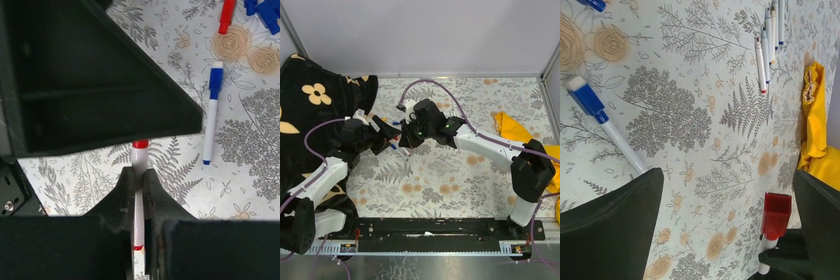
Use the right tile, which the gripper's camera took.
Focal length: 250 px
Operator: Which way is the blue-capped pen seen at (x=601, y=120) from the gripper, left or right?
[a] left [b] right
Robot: [a]
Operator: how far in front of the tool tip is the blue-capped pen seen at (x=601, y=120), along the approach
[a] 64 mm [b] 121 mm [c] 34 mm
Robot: [a]
